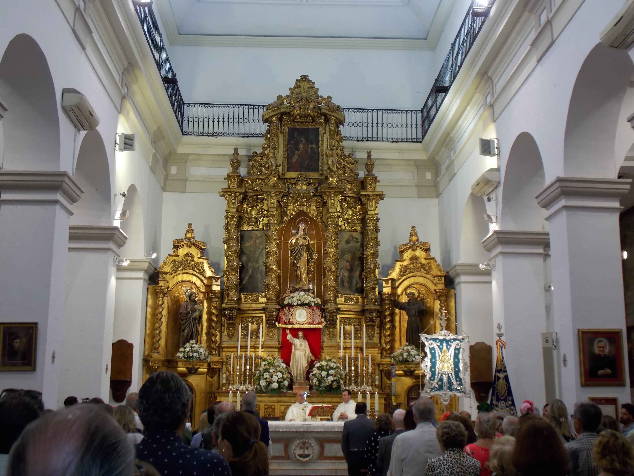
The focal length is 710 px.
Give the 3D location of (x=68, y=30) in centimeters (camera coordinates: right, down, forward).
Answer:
(-321, -268, 913)

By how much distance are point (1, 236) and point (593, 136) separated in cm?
752

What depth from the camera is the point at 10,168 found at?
9086 mm

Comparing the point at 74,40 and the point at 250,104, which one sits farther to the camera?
the point at 250,104

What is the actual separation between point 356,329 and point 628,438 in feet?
30.0

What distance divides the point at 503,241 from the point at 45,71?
24.0 feet

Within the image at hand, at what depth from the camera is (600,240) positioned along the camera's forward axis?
349 inches

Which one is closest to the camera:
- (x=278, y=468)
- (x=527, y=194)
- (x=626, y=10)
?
(x=626, y=10)

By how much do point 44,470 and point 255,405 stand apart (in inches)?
204

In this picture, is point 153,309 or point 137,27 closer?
point 137,27

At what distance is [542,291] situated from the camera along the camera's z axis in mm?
11531

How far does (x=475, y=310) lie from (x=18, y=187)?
9.23m

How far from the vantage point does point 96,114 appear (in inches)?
400

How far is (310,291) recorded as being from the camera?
14891 mm

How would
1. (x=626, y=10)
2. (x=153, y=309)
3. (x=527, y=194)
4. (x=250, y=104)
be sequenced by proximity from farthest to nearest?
(x=250, y=104) → (x=153, y=309) → (x=527, y=194) → (x=626, y=10)

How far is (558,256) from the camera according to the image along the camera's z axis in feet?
29.8

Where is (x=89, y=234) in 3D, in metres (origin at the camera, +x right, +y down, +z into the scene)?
(-3.77, -0.06, 11.67)

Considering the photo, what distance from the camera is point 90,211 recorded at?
1187 centimetres

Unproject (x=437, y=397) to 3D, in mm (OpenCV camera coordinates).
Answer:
(2544, 3367, 14875)

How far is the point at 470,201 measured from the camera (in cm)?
1399

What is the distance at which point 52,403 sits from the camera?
8758 millimetres

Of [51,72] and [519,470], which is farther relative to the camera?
[51,72]

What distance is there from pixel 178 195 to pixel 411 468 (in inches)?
495
